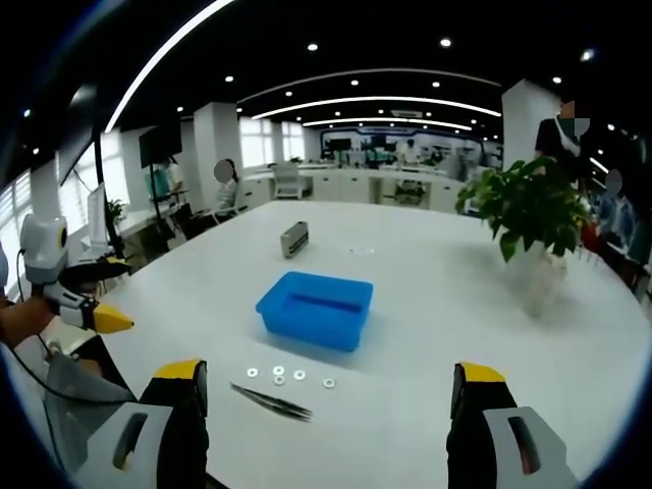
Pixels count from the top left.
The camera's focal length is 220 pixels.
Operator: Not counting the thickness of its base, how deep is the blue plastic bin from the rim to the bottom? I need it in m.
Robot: 0.051
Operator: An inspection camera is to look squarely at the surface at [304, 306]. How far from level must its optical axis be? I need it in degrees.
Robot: 87
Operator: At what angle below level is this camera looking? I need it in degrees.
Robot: 24
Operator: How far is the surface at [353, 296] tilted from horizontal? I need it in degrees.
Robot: 82
